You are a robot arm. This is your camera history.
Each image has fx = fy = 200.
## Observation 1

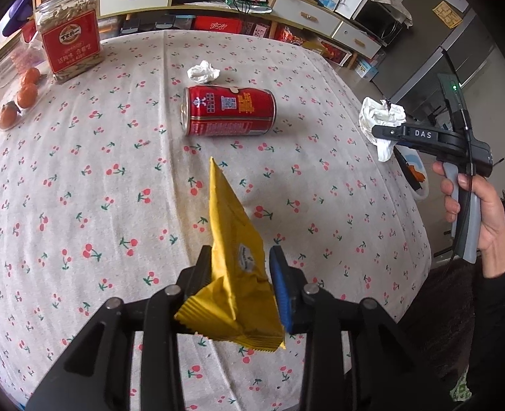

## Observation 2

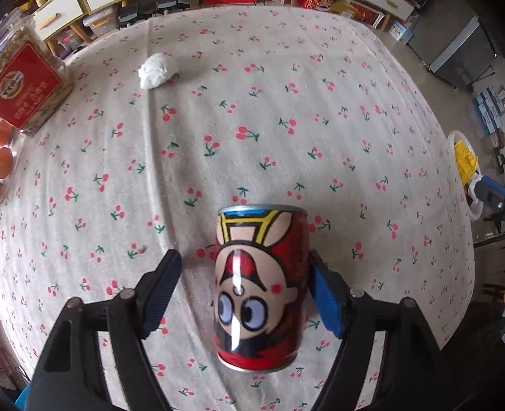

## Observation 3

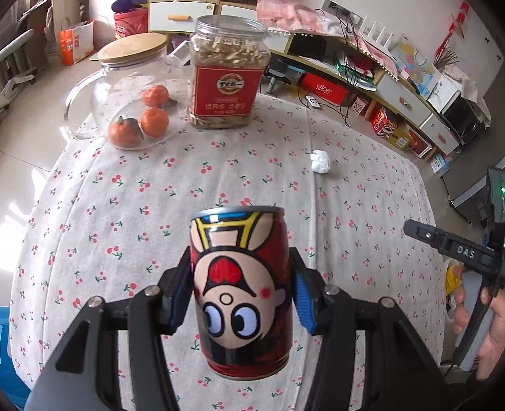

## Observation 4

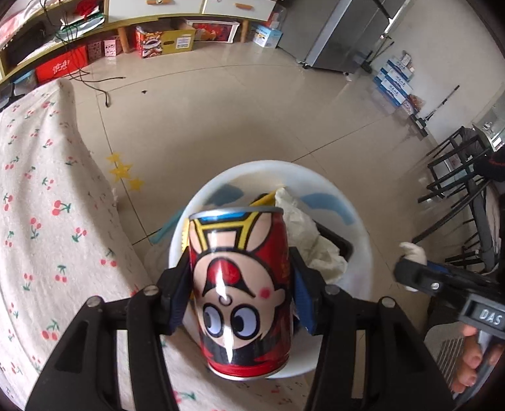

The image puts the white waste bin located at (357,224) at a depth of 19.0 cm.
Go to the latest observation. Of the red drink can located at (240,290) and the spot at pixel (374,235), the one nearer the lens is the red drink can located at (240,290).
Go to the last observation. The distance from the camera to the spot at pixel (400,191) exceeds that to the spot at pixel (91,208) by 76.7 cm.
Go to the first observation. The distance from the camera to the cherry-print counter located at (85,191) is 13.2 cm.
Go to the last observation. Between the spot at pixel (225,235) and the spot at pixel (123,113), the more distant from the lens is the spot at pixel (123,113).
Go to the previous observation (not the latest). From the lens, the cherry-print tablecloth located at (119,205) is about 18.5 cm away.
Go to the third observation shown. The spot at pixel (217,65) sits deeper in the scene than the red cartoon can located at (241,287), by 9.9 cm.
